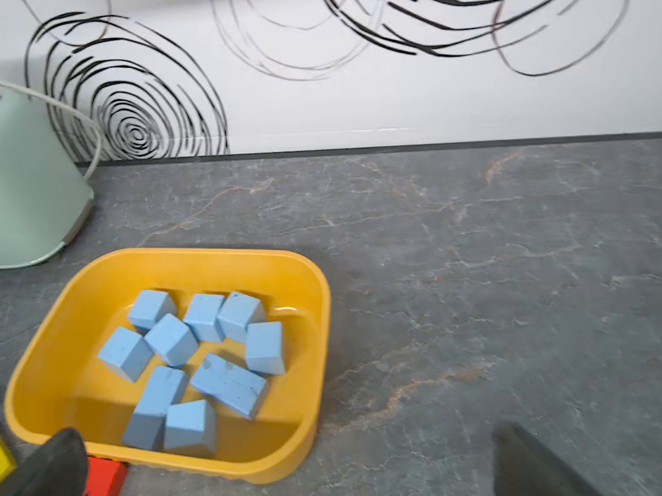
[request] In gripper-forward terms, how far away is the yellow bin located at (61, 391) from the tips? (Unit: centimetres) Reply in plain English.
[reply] The approach-axis offset between the TCP and the yellow bin located at (61, 391) is 19.7 centimetres.
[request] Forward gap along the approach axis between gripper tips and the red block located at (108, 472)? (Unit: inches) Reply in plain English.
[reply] To be level with the red block located at (108, 472), the gripper must still advance 5.3 inches.
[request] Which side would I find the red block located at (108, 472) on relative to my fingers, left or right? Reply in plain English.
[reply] The red block located at (108, 472) is positioned to the gripper's left.
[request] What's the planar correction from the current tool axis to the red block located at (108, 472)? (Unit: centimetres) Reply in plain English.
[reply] In the gripper's frame, pointing the fingers straight at the red block located at (108, 472) calls for a shift of 13.6 centimetres left and 21.8 centimetres down.
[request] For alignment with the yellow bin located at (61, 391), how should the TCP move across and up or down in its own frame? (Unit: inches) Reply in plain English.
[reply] Aligning the claw with the yellow bin located at (61, 391) in the gripper frame takes 7.9 inches left and 8.4 inches down.
